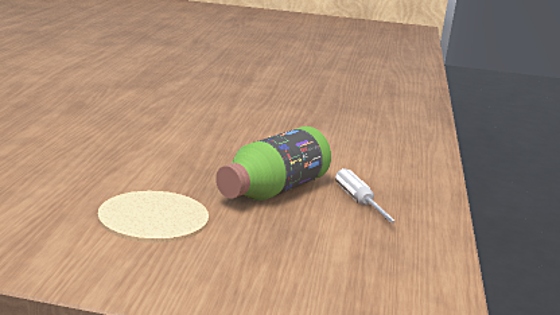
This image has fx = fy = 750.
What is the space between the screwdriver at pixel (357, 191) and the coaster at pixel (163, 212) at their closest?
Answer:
approx. 15 cm
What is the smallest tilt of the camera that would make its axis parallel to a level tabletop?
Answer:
approx. 21 degrees
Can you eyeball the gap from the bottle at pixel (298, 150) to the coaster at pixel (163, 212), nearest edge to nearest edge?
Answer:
approx. 2 cm
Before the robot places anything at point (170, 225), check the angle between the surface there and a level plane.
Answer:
approx. 0 degrees
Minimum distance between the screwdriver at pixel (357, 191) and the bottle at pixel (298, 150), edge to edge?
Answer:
approx. 1 cm
